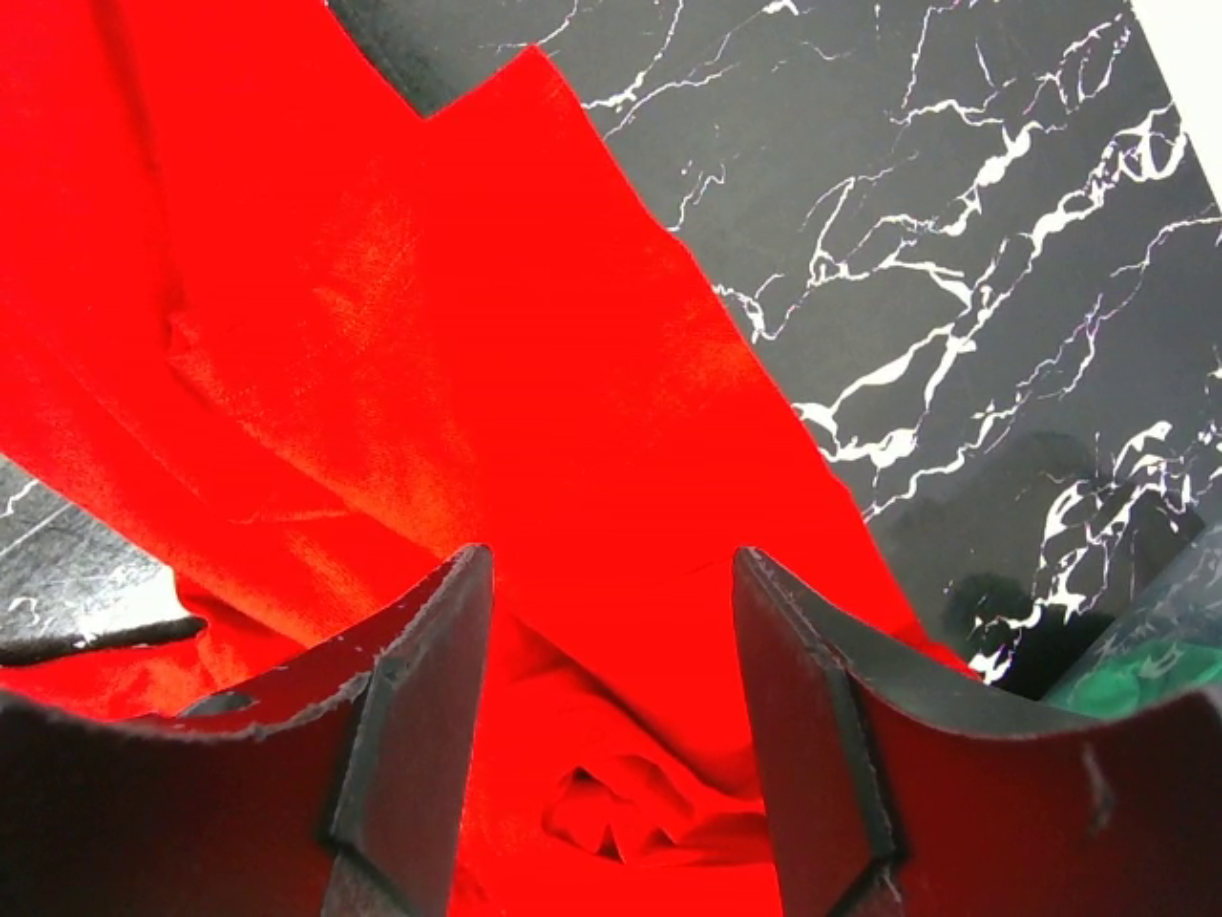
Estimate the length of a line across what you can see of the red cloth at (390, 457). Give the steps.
Actual size ≈ 24.0 cm
Opposite edges: (14, 457), (818, 457)
Size in the image = 818 - 14 = 804 px
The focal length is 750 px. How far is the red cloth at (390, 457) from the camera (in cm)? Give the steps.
Depth = focal length × actual size / size in the image = 750 × 24.0 / 804 = 22.4 cm
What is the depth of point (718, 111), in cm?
24.8
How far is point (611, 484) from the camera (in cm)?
24.7
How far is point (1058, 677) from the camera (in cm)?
32.1
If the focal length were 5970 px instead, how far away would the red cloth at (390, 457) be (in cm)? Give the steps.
Depth = focal length × actual size / size in the image = 5970 × 24.0 / 804 = 178.2 cm
